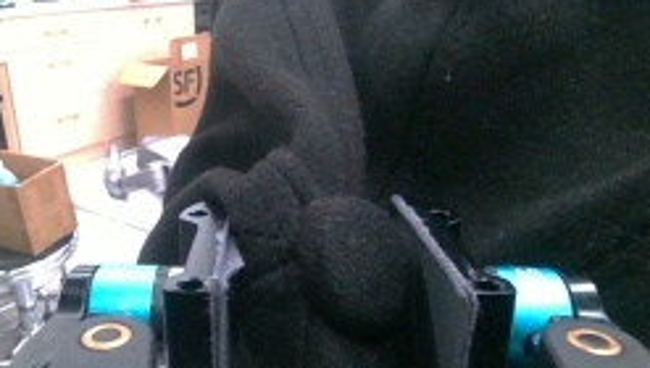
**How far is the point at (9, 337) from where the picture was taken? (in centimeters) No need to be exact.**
151 centimeters

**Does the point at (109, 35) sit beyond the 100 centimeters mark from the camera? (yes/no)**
yes

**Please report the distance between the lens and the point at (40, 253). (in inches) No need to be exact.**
50 inches

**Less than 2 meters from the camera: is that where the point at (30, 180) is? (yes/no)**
yes

